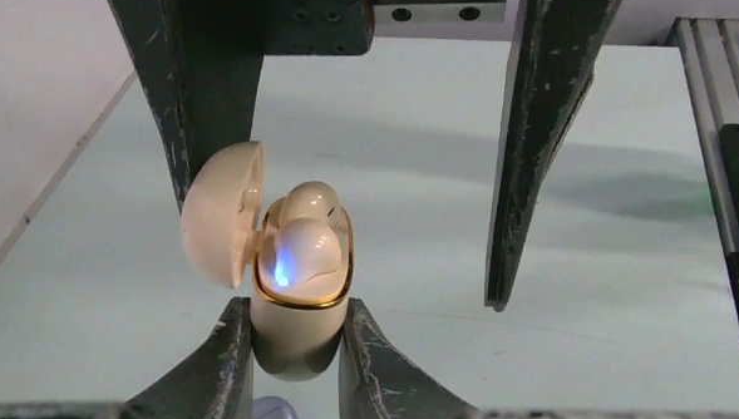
The depth of the surface at (476, 185) exceeds that of the surface at (197, 166) by forty-four centimetres.
From the viewpoint of this photo, the surface at (622, 221) is fifty-four centimetres away.
Looking through the camera, the surface at (13, 39) is about fifty-seven centimetres away.
Given the surface at (6, 266) and the surface at (48, 190), the farther one from the lens is the surface at (48, 190).
From where the picture was taken, the surface at (532, 360) is about forty-five centimetres away.
Straight-line distance, the surface at (13, 39) to the surface at (622, 221): sixty-seven centimetres.
